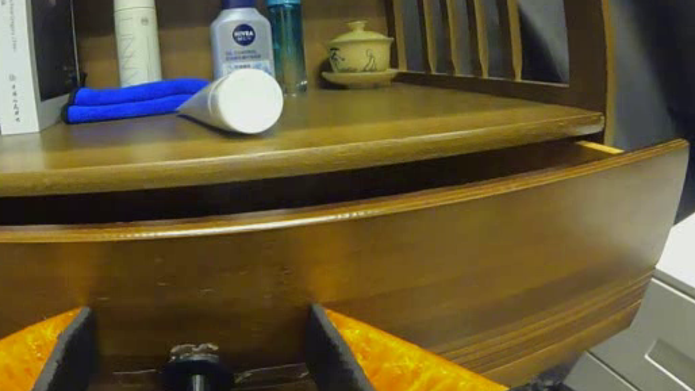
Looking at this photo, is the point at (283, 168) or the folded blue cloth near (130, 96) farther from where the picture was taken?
the folded blue cloth near (130, 96)
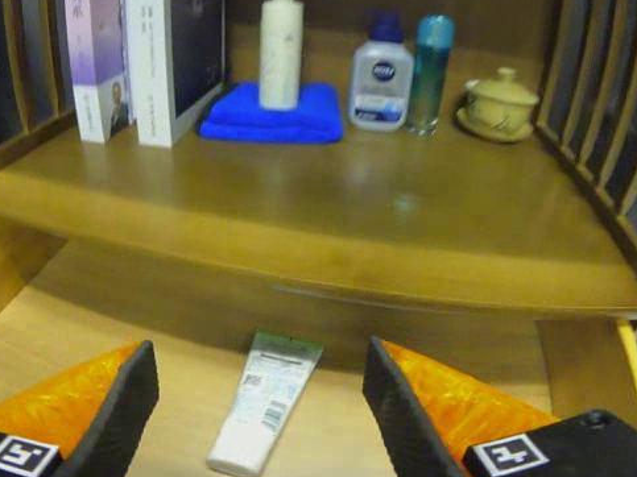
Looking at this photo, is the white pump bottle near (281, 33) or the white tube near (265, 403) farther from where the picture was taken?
the white pump bottle
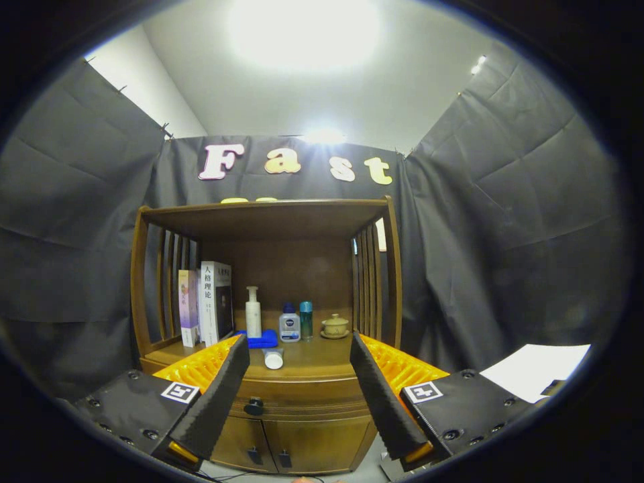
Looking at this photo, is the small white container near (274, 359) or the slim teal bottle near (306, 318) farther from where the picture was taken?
the slim teal bottle
